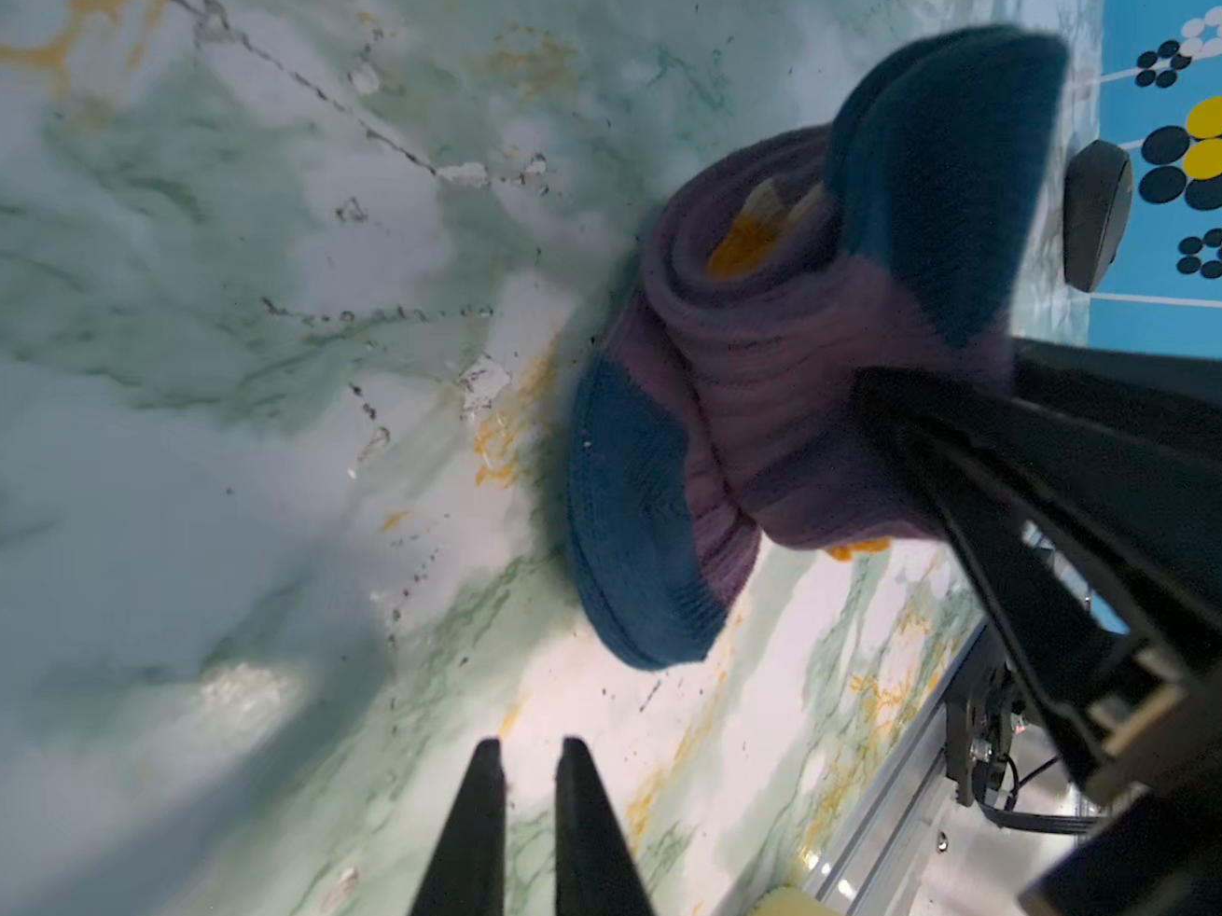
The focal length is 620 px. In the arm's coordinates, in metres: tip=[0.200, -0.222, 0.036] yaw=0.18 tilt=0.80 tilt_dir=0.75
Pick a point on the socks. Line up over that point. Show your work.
Socks: pixel (756, 356)
Going straight down, the gripper lands at: (420, 699)
Offset right in the image ≈ 0.055 m
Offset up in the image ≈ 0.059 m
Image right, in the arm's axes = (cos(yaw), sin(yaw)) = (cos(0.18), sin(0.18)) = (0.984, 0.179)
Image up, in the arm's axes = (-sin(yaw), cos(yaw)) = (-0.179, 0.984)
Move = offset right × image right + offset up × image up = 0.055 × (0.984, 0.179) + 0.059 × (-0.179, 0.984) = (0.044, 0.068) m
Goal = tip + move = (0.200, -0.222) + (0.044, 0.068) = (0.244, -0.154) m
Distance to move = √(0.044² + 0.068²) = 0.081 m
Lined up to begin with (within 0.02 m)? 0.081 ≥ 0.02, so no
